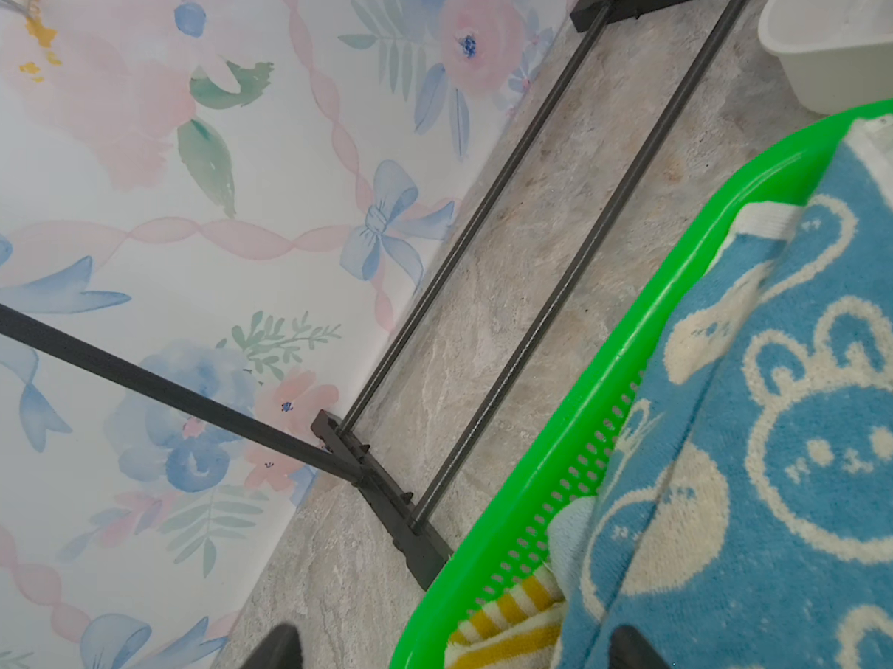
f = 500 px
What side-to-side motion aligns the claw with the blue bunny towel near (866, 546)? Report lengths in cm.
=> 10.1 cm to the right.
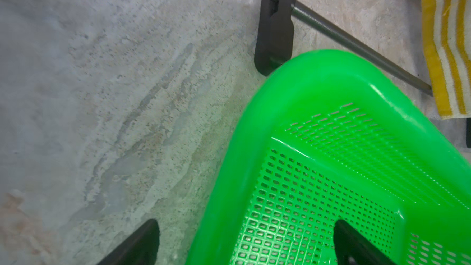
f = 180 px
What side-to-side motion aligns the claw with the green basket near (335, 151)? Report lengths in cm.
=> 8.4 cm to the right.
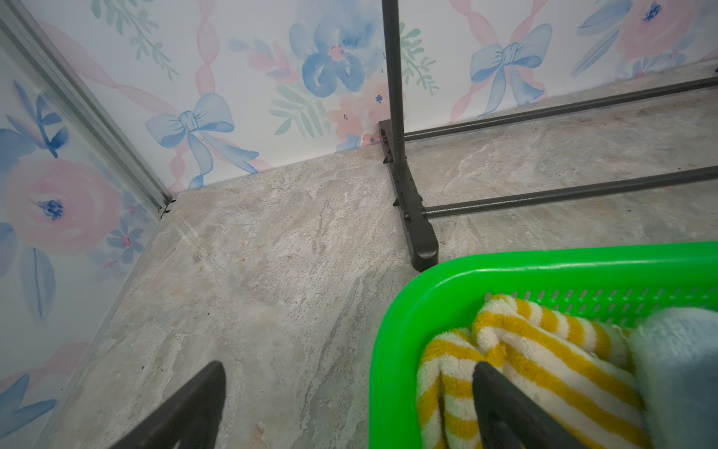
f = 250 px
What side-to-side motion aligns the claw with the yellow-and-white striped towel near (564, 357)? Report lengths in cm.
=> 10.2 cm to the right.
